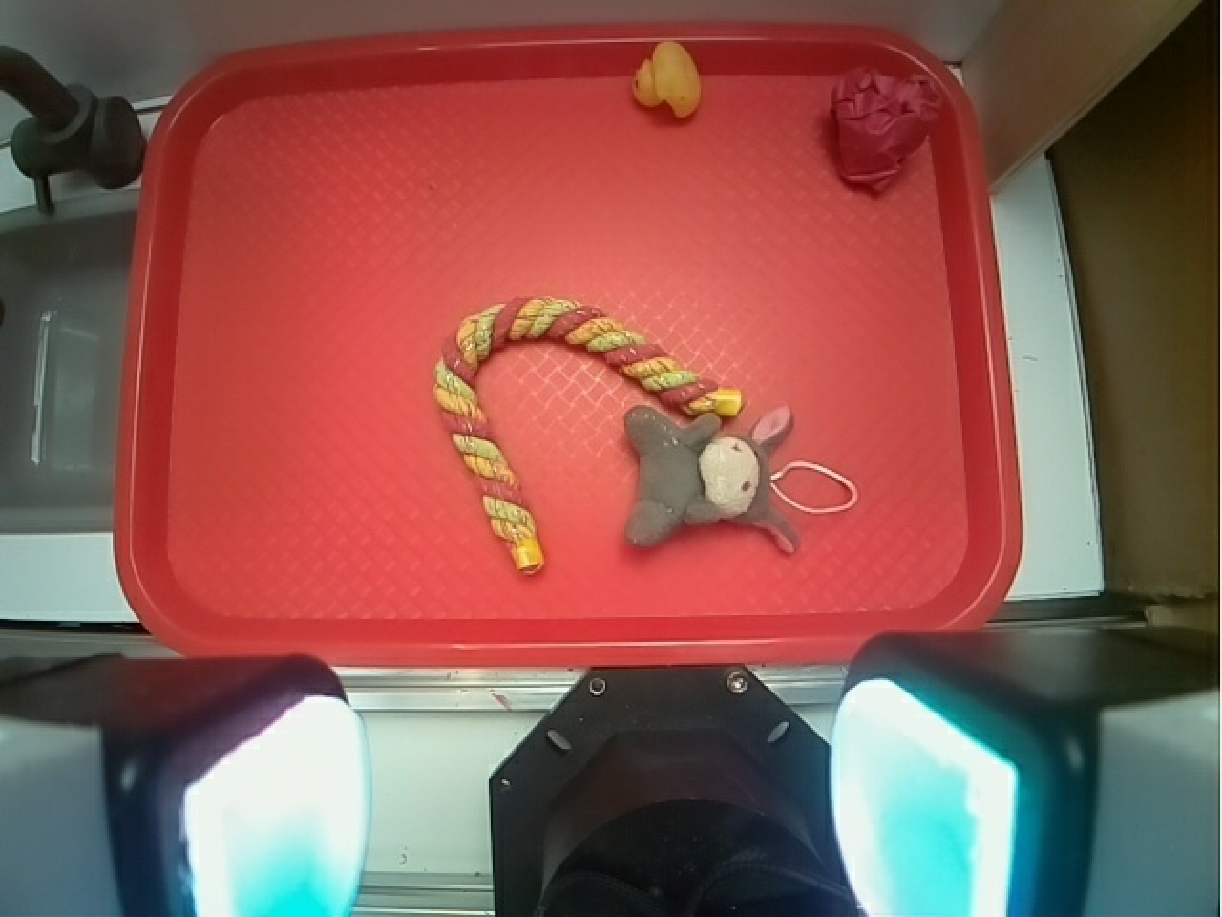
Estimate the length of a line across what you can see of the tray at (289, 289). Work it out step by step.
Actual size ≈ 40.7 cm
Edge pixels: (127, 350), (1001, 342)
Size in pixels = √((1001 − 127)² + (350 − 342)²) = 874 px
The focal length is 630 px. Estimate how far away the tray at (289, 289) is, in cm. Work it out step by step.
Distance from the camera = focal length × actual size ÷ size in pixels = 630 × 40.7 ÷ 874 = 29.3 cm
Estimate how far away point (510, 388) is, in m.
0.292
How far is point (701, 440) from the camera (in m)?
0.265
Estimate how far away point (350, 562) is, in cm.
28.5
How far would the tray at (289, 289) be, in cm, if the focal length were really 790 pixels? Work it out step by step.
Distance from the camera = focal length × actual size ÷ size in pixels = 790 × 40.7 ÷ 874 = 36.8 cm
